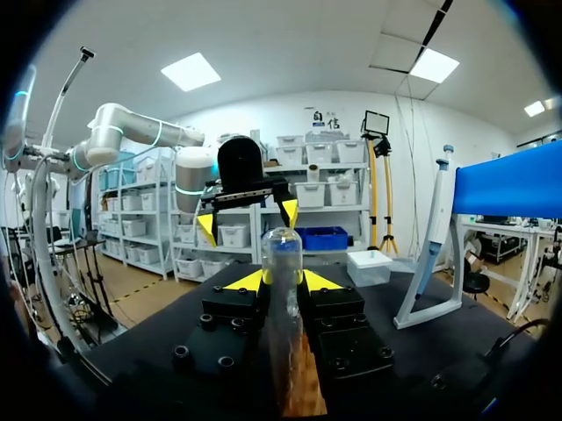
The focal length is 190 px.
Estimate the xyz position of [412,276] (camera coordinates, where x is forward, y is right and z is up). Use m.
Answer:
(0.414, 0.370, -0.209)

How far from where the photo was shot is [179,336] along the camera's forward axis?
0.223 meters

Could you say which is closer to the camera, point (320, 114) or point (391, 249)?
point (391, 249)

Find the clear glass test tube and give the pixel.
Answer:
(281, 255)

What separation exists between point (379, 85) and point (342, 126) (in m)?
0.908

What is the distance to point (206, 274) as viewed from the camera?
1983 millimetres

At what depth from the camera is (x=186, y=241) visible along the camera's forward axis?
2.085 metres

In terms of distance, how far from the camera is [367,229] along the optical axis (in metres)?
2.103

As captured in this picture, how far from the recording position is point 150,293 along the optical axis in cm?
157.5

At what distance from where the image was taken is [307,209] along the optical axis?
1.755m

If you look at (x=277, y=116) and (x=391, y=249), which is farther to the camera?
(x=277, y=116)

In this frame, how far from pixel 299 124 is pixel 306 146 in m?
0.687

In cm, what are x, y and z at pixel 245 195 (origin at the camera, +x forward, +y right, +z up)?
(27.9, -6.0, 1.5)

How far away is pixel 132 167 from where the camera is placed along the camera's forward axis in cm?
258.8

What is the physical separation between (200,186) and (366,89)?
8.995ft

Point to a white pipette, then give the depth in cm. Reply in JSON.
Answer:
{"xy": [435, 219], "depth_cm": 19.0}

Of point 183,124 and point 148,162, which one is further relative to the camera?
point 183,124

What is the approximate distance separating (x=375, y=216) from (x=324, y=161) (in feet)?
2.408

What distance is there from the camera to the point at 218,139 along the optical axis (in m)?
1.944
